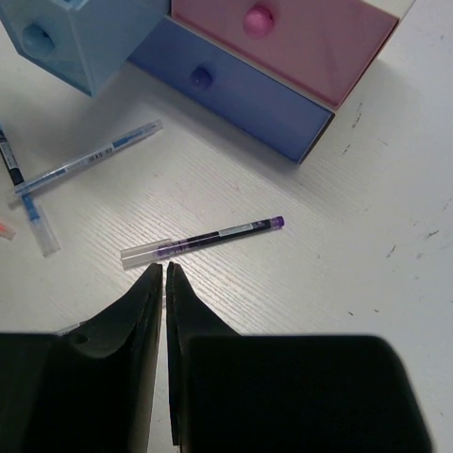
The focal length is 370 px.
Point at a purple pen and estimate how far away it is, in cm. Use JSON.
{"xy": [135, 257], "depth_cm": 30.5}
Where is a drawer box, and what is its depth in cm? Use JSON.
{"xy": [80, 40], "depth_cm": 21.5}
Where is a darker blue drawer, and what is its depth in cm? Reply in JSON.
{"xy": [269, 110], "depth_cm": 30.8}
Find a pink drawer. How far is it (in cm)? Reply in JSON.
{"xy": [319, 44], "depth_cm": 23.3}
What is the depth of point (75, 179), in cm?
32.9
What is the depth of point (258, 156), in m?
0.344
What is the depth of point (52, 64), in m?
0.254
